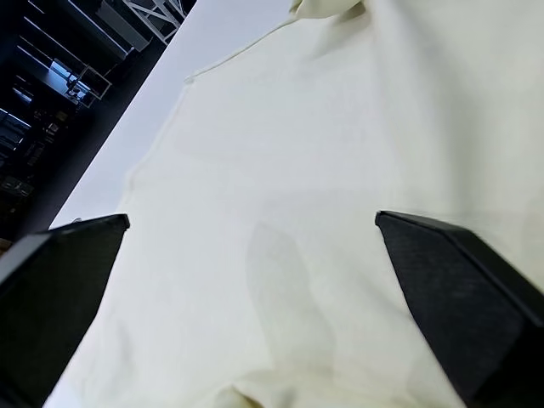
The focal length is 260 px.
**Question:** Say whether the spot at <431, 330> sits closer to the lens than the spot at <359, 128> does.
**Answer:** Yes

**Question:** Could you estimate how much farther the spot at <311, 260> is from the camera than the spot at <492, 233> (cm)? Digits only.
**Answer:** 3.7

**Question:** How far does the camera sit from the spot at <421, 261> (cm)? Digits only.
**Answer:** 7.2

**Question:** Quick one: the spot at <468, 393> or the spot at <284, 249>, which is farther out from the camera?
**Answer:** spot at <284, 249>

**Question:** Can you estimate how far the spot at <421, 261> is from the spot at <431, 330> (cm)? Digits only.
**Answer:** 1.8

